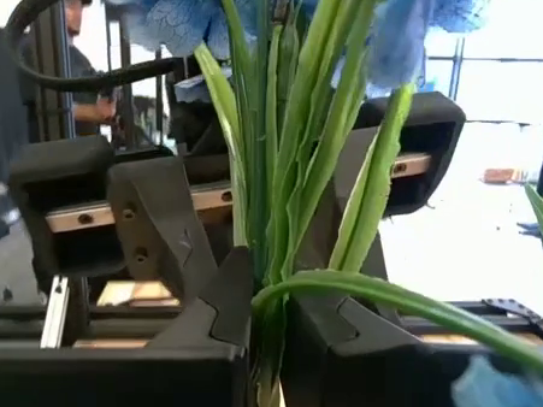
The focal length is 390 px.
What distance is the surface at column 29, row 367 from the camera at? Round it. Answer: 3 centimetres
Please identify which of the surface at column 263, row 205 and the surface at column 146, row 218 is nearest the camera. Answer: the surface at column 263, row 205
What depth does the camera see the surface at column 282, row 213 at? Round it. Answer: 9 centimetres
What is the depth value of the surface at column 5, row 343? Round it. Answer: 53 centimetres
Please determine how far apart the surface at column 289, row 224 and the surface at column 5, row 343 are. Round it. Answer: 62 centimetres
